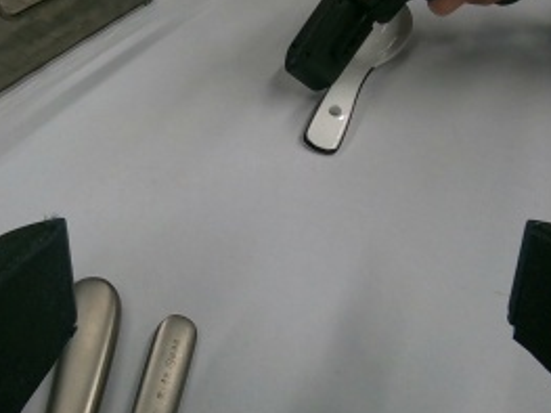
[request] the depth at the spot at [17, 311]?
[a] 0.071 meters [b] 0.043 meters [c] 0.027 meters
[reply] a
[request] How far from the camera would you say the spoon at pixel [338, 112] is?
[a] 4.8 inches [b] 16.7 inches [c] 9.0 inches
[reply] c
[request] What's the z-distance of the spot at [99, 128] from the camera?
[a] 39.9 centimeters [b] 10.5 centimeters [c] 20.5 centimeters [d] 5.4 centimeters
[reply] c
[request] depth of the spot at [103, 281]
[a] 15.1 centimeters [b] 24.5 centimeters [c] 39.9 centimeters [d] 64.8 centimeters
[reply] a
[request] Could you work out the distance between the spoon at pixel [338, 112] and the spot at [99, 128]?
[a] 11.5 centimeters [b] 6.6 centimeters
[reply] a
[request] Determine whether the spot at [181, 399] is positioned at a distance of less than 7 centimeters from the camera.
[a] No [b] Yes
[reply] a
